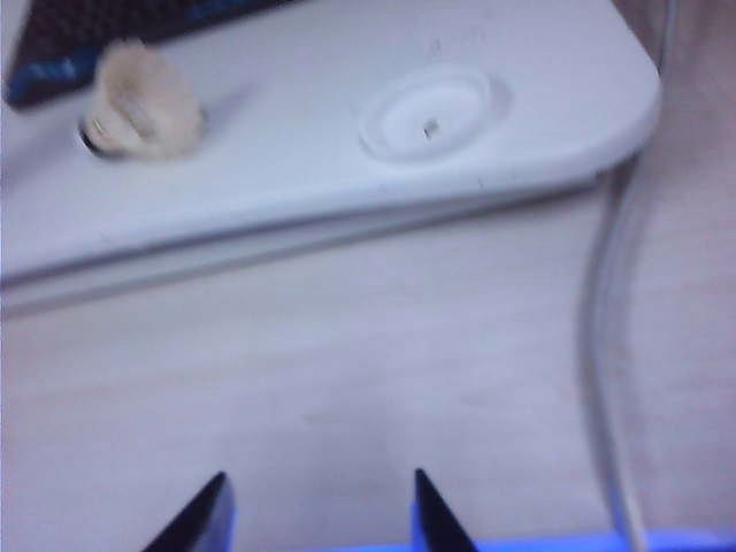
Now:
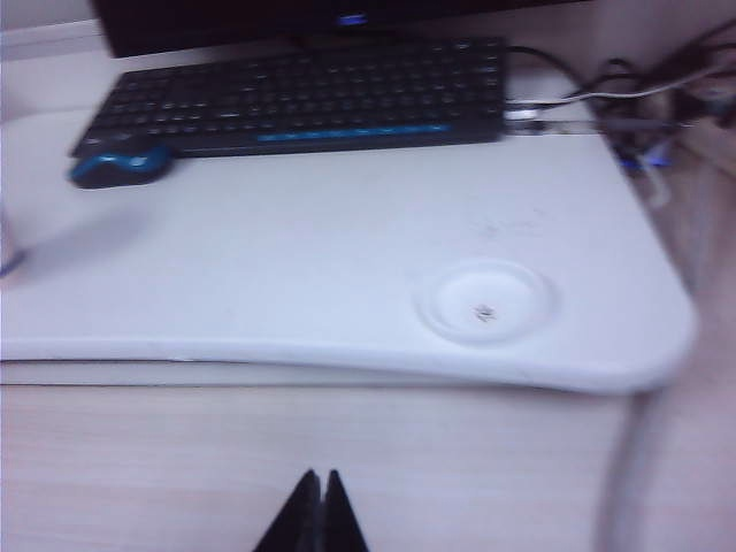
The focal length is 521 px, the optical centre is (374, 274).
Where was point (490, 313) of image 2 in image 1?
[436, 127]
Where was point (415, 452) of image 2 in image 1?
[386, 291]
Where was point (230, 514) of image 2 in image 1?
[210, 382]
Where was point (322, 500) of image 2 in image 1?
on the gripper
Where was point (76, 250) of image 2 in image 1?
[20, 169]
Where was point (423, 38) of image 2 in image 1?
out of view
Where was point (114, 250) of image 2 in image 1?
[55, 160]
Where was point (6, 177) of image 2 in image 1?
out of view
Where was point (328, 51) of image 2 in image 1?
out of view
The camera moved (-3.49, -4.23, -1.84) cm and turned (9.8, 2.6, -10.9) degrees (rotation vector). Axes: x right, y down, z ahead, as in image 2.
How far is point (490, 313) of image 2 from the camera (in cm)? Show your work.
In image 1: (436, 127)
Lens distortion: small
With the camera's turn undone = (436, 127) rotated by (-9.8, -2.6, 10.9) degrees = (428, 231)
Disparity in y = 231 − 313 = -82 px
Pixels from centre = 231 − 274 = -43 px
Depth = (focal length × move down − pixels from centre × move ahead) ÷ disparity = (521 × (-4.23) − (-43) × (-1.84)) ÷ (-82) = (-2203.83 − 79.12) ÷ (-82) = -2282.95 ÷ (-82) = 27.8 cm
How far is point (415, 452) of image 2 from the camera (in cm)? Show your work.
In image 1: (386, 291)
Lens distortion: small
With the camera's turn undone = (386, 291) rotated by (-9.8, -2.6, 10.9) degrees = (350, 381)
Disparity in y = 381 − 452 = -71 px
Pixels from centre = 381 − 274 = 107 px
Depth = (focal length × move down − pixels from centre × move ahead) ÷ disparity = (521 × (-4.23) − 107 × (-1.84)) ÷ (-71) = (-2203.83 − (-196.88)) ÷ (-71) = -2006.95 ÷ (-71) = 28.3 cm
